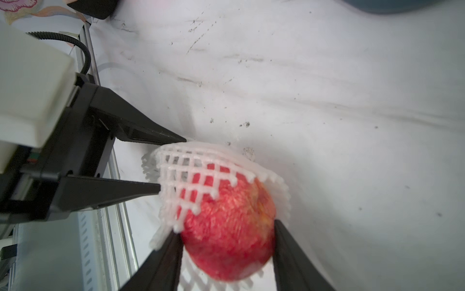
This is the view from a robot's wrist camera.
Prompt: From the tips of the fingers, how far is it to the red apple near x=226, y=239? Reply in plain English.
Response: From the end effector fingertips to the red apple near x=226, y=239 it is 0.023 meters.

